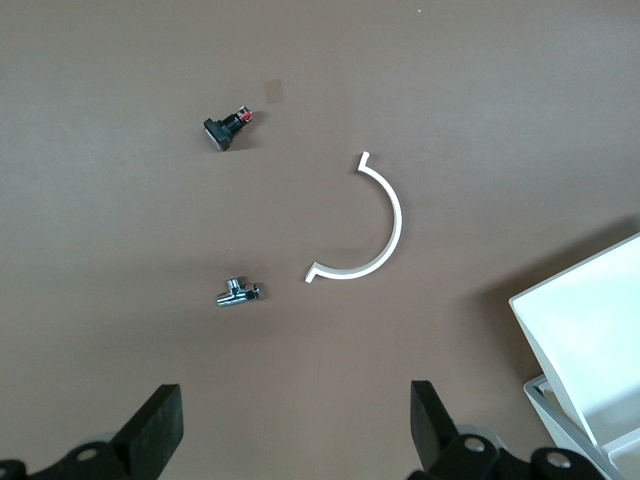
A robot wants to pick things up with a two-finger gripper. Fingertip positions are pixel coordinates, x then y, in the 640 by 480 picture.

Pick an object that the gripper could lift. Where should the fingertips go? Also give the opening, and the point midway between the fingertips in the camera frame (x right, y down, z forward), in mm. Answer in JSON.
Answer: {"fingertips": [[219, 107], [238, 155]], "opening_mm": 67, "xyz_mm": [-126, -151, 517]}

